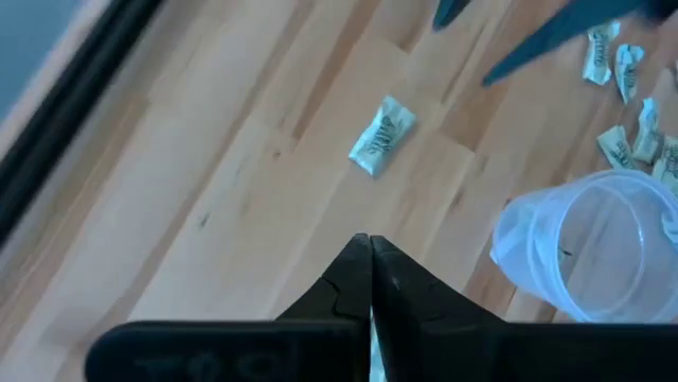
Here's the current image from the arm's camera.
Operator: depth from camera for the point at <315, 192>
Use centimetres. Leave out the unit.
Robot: 26.8
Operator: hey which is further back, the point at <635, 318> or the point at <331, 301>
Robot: point at <635, 318>
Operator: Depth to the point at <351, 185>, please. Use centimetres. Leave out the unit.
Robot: 27.2
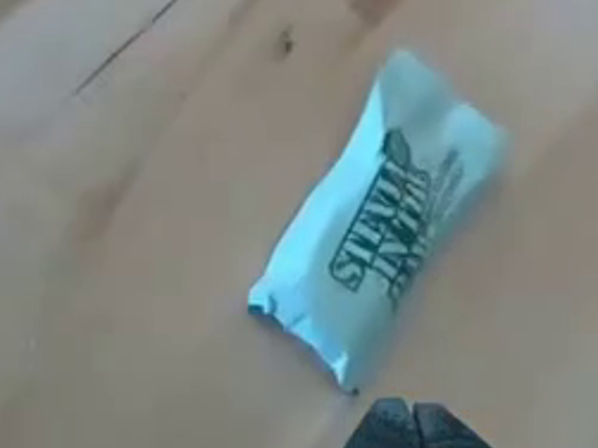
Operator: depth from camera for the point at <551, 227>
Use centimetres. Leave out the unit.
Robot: 16.3
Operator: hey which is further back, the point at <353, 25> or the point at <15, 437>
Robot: point at <353, 25>
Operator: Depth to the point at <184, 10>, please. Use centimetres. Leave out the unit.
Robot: 14.6
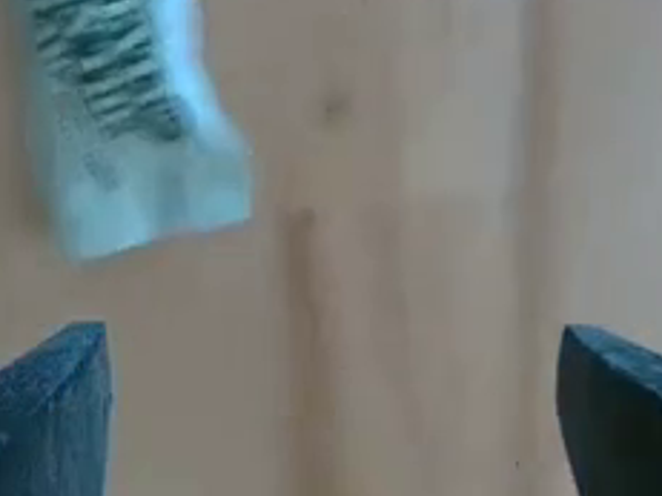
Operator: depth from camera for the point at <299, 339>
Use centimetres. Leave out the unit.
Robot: 16.7
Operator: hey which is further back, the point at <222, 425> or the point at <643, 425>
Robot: point at <222, 425>
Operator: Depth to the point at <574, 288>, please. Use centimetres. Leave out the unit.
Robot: 18.2
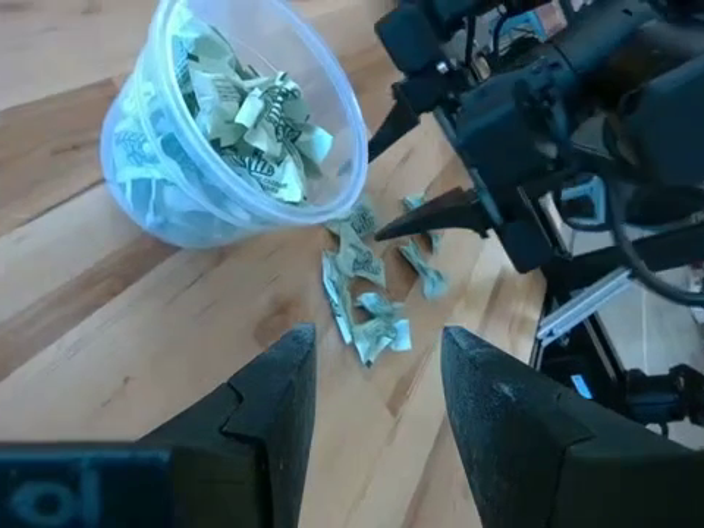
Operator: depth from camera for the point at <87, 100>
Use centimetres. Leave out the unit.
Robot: 22.2
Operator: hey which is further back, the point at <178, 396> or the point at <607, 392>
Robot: point at <607, 392>
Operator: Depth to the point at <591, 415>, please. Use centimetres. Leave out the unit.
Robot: 6.6
